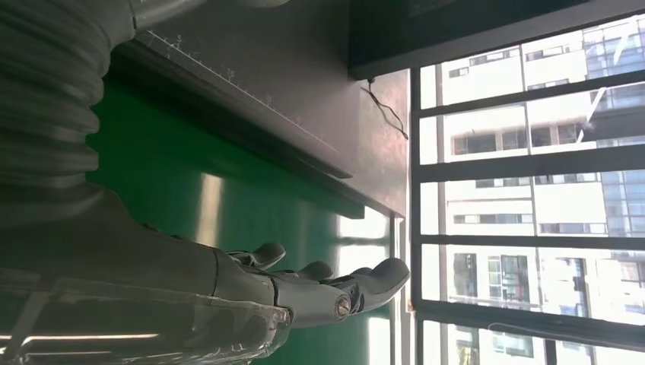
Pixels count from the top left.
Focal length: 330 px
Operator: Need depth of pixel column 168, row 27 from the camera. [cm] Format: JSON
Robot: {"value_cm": 23.1}
